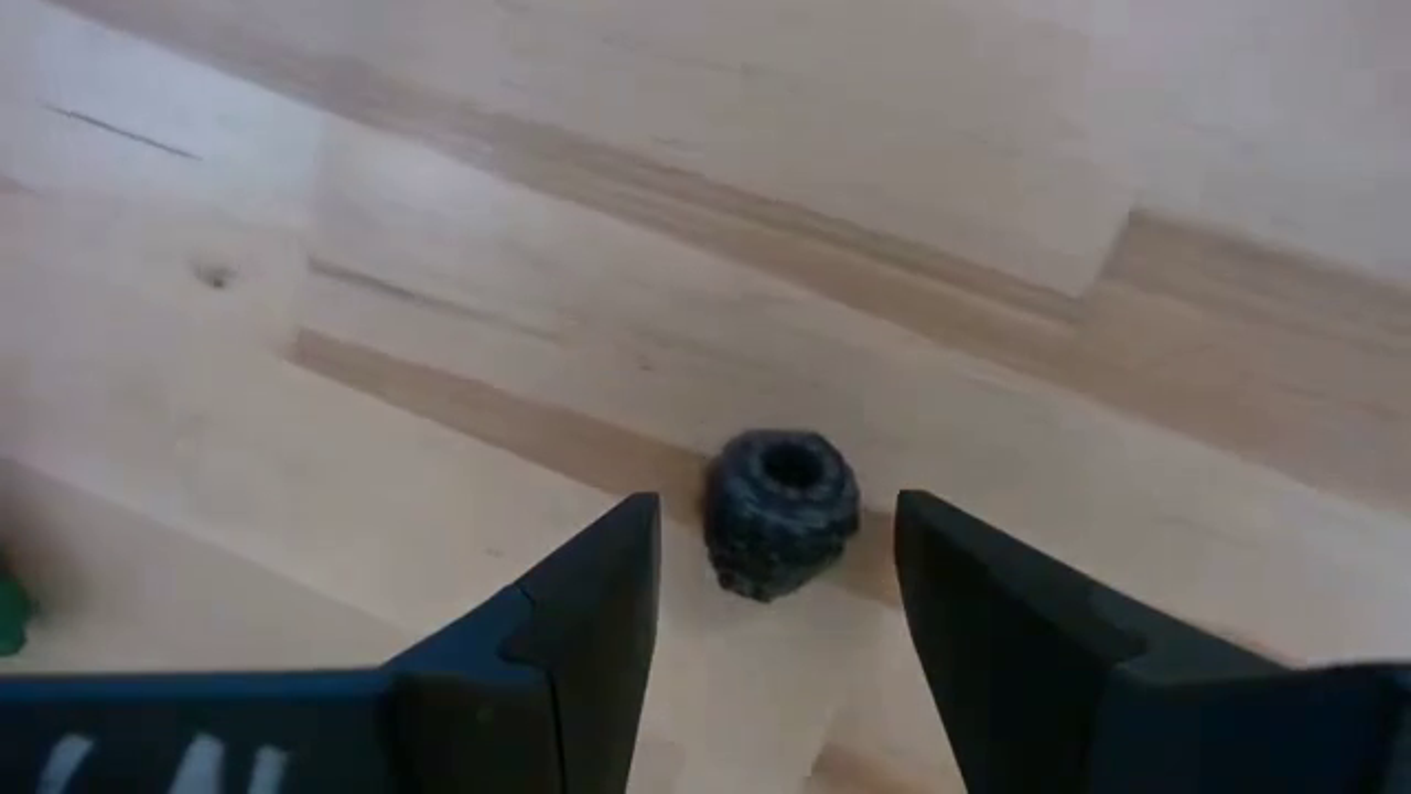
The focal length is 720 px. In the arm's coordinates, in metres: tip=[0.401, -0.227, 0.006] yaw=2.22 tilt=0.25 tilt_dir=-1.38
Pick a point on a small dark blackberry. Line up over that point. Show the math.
Small dark blackberry: pixel (781, 488)
Where the gripper would land: (785, 522)
Gap right in the picture ≈ 0.000 m
Gap up in the picture ≈ 0.006 m
Picture right, in the arm's axes = (cos(yaw), sin(yaw)) = (cos(2.22), sin(2.22)) = (-0.605, 0.797)
Picture up, in the arm's axes = (-sin(yaw), cos(yaw)) = (-0.797, -0.605)
Move = gap right × picture right + gap up × picture up = 0.000 × (-0.605, 0.797) + 0.006 × (-0.797, -0.605) = (-0.005, -0.004) m
Goal = tip + move = (0.401, -0.227) + (-0.005, -0.004) = (0.396, -0.231) m
Distance to move = √((-0.005)² + (-0.004)²) = 0.006 m
Lined up before moving (within 0.02 m)? 0.006 < 0.02, so yes
